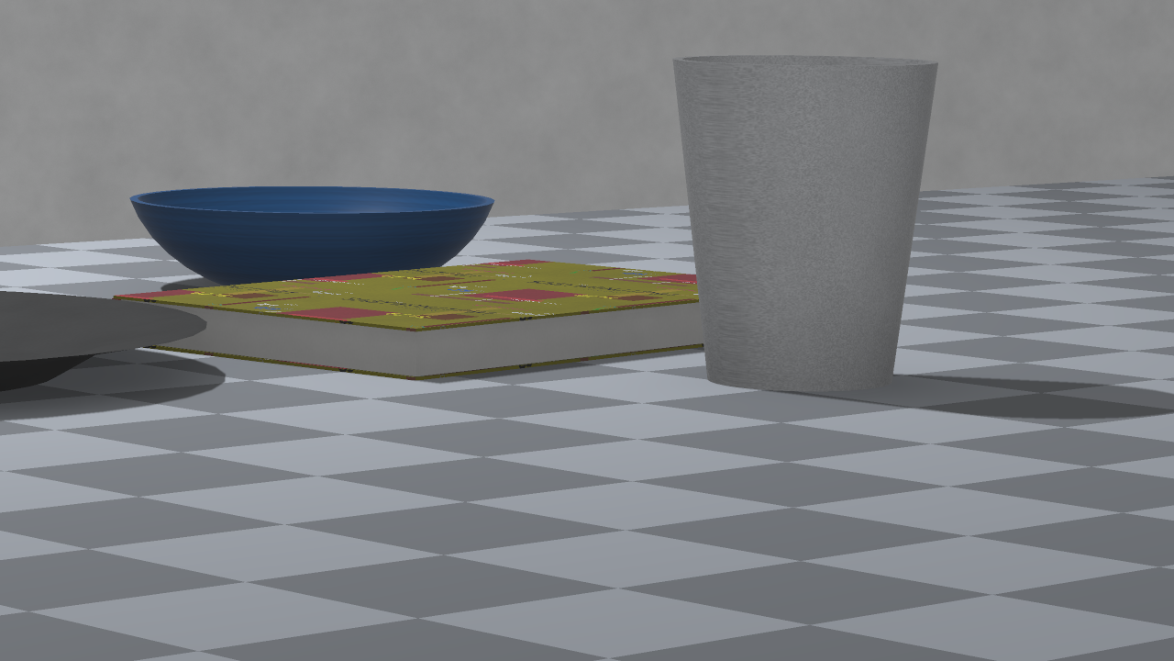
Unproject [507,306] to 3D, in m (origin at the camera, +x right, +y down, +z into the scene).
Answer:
(-0.026, -0.008, 1.311)

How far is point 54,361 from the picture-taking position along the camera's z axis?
119.4 centimetres

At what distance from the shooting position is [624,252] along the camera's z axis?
5.597 ft

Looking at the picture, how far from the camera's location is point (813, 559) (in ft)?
2.99

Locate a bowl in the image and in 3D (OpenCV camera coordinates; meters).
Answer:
(309, 236), at (-0.101, -0.034, 1.464)

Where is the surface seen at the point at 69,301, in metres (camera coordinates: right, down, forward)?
(-0.171, -0.010, 1.324)

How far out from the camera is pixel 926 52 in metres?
4.36

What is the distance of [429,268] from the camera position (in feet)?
4.73

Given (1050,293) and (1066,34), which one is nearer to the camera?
(1050,293)

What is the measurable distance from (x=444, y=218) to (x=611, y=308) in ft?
0.62

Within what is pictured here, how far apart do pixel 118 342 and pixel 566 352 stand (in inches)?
5.89

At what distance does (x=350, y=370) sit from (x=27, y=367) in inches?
4.55

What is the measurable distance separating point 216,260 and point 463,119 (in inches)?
107.06

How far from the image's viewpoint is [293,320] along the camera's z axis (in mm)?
1277

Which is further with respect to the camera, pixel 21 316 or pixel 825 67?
pixel 21 316

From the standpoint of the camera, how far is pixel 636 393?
121.6 centimetres

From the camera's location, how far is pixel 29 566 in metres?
0.89

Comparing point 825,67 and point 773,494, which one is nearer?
point 773,494
